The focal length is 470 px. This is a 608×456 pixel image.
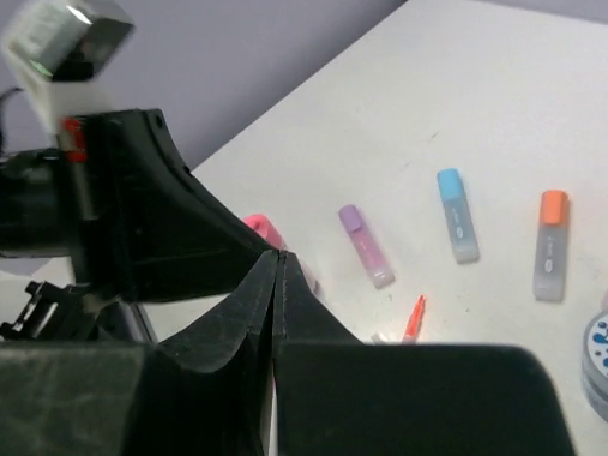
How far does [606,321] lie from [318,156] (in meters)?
0.422

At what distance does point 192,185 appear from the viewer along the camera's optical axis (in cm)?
25.2

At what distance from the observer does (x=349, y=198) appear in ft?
1.944

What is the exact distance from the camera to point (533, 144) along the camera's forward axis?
527 millimetres

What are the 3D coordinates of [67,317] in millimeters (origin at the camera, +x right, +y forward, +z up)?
(-241, 480, -91)

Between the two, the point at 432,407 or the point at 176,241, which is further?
the point at 176,241

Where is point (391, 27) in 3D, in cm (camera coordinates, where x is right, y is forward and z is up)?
(15.1, 79.8, 34.8)

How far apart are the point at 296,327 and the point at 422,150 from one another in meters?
0.537

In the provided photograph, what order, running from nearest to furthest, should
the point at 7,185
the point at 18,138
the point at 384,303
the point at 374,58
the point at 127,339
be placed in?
1. the point at 7,185
2. the point at 384,303
3. the point at 127,339
4. the point at 18,138
5. the point at 374,58

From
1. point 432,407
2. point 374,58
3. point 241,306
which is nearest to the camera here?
point 432,407

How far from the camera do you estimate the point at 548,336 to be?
401 mm

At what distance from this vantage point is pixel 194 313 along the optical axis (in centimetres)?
58.3

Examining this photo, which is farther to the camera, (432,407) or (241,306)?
(241,306)

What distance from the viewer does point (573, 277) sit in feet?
1.383

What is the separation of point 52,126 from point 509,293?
15.51 inches

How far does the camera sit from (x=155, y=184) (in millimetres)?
230

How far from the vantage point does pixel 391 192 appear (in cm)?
56.9

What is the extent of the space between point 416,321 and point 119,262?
0.999ft

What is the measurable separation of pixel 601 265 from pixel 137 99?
65.1 centimetres

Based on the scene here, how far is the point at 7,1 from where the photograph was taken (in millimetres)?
567

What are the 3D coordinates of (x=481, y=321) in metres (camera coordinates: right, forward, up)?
(0.161, 0.433, -0.084)

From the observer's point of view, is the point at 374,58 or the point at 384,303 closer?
the point at 384,303

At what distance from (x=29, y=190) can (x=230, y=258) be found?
0.350ft
